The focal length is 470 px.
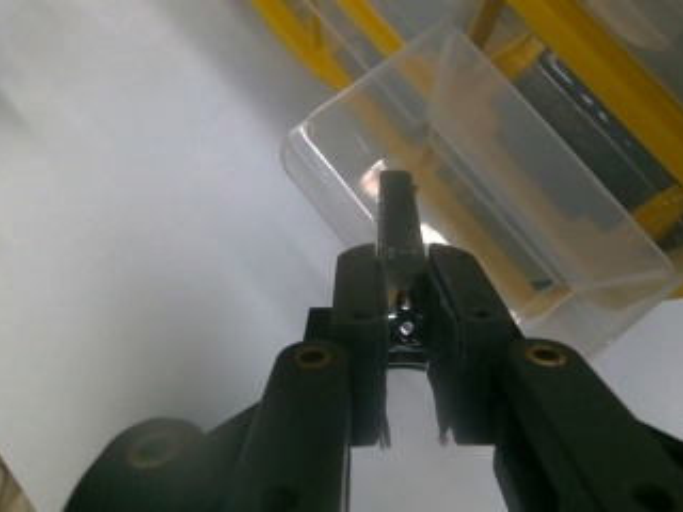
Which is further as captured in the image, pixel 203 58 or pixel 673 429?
pixel 203 58

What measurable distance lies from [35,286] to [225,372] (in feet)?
0.507

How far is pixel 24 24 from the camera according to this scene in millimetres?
385

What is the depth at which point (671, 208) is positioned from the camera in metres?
0.219

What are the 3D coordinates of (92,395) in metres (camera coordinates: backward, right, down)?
(-0.335, -0.176, 0.099)

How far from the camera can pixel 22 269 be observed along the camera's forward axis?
35.1 centimetres

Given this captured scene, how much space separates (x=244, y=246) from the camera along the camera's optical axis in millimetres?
351

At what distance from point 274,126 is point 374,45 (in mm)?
128

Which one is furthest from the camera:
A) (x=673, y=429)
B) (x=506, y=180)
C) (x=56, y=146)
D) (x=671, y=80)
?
(x=56, y=146)

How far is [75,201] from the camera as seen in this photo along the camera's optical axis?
1.178 feet

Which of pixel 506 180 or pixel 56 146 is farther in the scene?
pixel 56 146

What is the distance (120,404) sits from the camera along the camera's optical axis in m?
0.333

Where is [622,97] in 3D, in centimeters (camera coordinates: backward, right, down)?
(-14.0, 8.8, -5.0)

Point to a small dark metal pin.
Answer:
(395, 229)

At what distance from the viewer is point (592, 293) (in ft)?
0.694

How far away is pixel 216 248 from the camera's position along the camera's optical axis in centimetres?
35.1

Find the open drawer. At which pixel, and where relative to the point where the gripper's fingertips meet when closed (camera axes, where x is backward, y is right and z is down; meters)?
(466,169), offset (-0.137, 0.054, -0.053)

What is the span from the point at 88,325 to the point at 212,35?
9.68 inches

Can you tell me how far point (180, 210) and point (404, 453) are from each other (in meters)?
0.242
